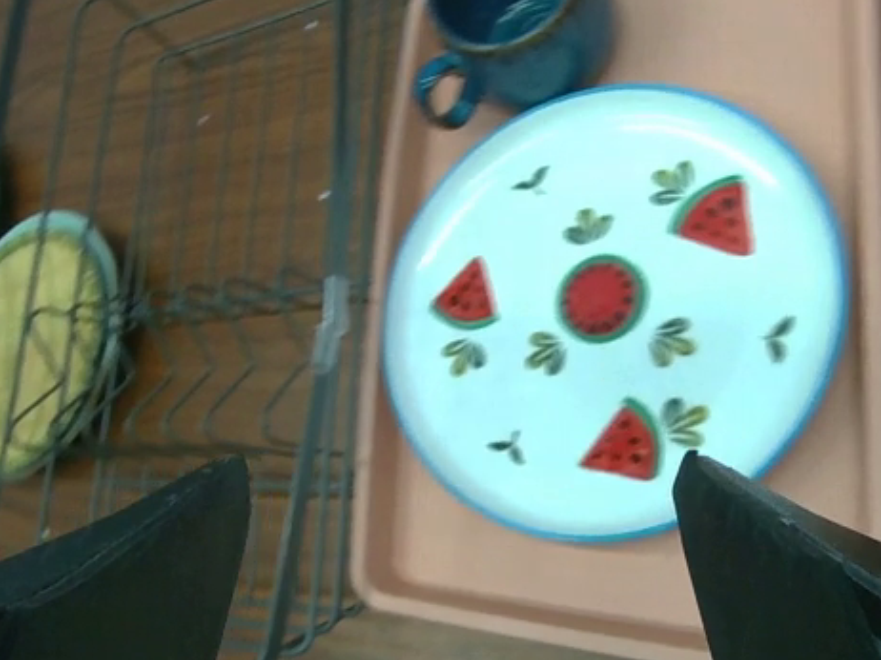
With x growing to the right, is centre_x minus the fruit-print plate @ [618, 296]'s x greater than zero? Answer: no
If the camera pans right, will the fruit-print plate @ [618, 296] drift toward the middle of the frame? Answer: yes
